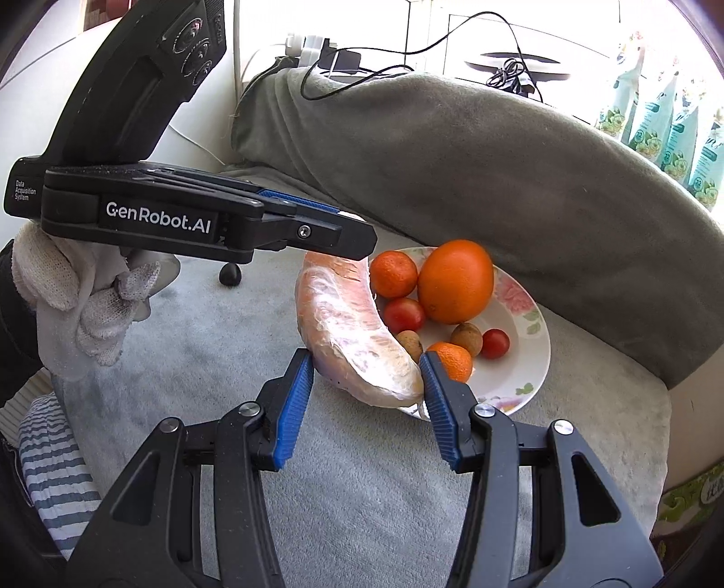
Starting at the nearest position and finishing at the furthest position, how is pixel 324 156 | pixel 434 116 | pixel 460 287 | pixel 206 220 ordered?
pixel 206 220, pixel 460 287, pixel 434 116, pixel 324 156

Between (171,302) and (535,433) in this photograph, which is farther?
(171,302)

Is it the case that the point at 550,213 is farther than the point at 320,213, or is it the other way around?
the point at 550,213

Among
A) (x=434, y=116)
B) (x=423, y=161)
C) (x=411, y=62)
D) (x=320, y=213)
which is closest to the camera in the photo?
(x=320, y=213)

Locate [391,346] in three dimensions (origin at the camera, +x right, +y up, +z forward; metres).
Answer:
(0.012, -0.026, 0.119)

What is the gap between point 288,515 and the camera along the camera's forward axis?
4.85 inches

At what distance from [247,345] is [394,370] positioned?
15.5 cm

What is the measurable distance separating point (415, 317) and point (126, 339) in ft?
0.92

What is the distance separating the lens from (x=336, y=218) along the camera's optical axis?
0.373ft

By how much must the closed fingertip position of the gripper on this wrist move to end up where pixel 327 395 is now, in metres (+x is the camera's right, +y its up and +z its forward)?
(-0.027, -0.043, 0.062)

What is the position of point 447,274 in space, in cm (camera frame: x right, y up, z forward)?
(6.5, 0.9, 20.9)

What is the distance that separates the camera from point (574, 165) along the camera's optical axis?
17.3 centimetres

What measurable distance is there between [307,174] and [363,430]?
0.37 meters

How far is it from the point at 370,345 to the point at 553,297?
0.815 feet

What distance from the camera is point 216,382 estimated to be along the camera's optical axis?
0.615 feet

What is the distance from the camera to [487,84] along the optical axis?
250mm

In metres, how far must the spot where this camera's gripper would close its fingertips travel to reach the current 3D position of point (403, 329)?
0.09

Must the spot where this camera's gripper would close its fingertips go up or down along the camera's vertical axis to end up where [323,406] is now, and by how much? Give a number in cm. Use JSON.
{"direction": "down", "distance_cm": 5.0}

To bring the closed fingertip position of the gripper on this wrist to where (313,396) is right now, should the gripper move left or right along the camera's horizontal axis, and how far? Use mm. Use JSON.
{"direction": "left", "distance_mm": 38}

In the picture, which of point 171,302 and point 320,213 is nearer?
point 320,213

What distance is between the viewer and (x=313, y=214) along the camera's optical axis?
108 mm

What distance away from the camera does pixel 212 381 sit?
18.7cm

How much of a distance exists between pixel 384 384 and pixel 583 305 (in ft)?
0.86

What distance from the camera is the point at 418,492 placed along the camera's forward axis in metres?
0.14

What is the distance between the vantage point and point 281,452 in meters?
0.07

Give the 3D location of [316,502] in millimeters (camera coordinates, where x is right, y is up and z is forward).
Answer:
(-29, -133, 132)

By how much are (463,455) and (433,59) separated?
3.808 feet
